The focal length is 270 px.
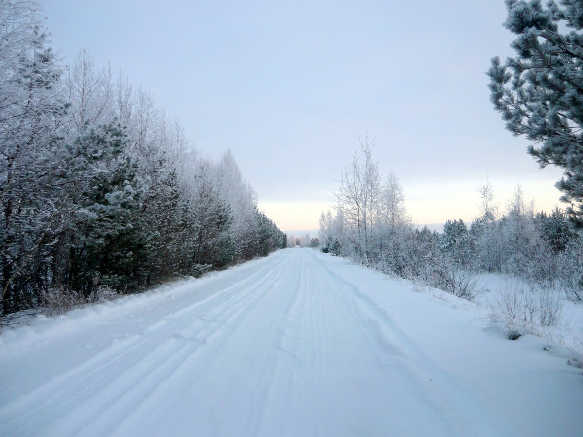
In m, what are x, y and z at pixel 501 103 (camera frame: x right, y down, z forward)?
(2.80, -1.53, 3.61)

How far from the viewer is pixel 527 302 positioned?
7898 mm

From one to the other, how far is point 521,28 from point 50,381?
21.7 feet

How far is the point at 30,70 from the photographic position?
5199 mm

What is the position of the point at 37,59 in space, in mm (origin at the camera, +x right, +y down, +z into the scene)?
(-5233, -3280, 5586)

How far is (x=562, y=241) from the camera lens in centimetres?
1539

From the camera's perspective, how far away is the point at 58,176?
19.5 ft

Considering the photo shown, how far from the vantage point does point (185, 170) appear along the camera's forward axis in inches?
625

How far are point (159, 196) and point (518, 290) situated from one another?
14.0 metres

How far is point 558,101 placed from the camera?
270 centimetres

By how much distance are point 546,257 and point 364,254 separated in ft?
33.3

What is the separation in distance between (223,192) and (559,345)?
19002mm

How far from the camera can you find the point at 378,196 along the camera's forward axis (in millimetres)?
24922

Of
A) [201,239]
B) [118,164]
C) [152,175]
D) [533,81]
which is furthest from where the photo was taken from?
[201,239]

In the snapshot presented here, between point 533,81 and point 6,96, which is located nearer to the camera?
point 533,81

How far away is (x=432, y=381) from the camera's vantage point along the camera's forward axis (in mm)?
3070

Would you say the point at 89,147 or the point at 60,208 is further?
the point at 89,147

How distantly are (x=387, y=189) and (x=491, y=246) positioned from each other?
1085cm

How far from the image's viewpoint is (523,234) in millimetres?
22000

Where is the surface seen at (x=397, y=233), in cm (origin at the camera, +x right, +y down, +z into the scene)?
(859, 120, 2194)

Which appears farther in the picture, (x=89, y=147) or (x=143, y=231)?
(x=143, y=231)

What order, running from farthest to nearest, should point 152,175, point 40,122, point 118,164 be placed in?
point 152,175
point 118,164
point 40,122

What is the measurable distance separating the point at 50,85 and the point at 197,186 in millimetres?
9585
